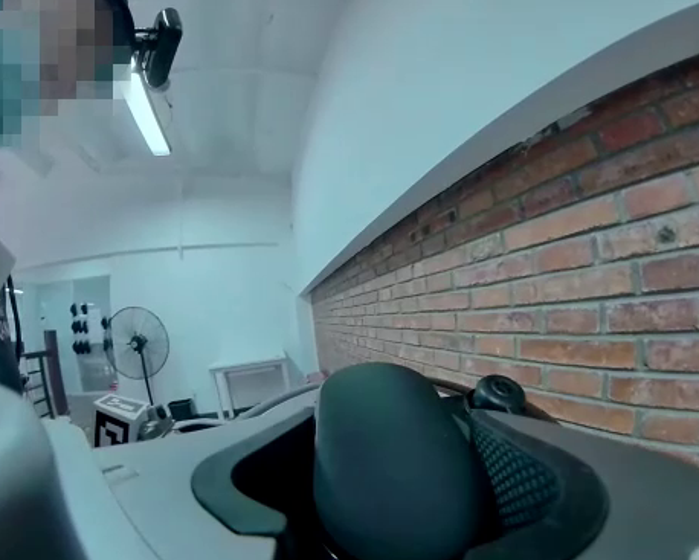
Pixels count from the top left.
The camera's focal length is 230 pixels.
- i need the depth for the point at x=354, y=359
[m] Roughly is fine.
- 1.41 m
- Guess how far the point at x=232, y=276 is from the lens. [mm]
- 2814 mm
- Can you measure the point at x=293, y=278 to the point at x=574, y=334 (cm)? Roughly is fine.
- 296 cm
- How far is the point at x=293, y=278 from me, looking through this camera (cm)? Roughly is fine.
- 302 cm
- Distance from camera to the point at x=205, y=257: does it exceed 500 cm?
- no
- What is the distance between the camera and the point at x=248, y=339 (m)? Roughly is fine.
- 2.73 m
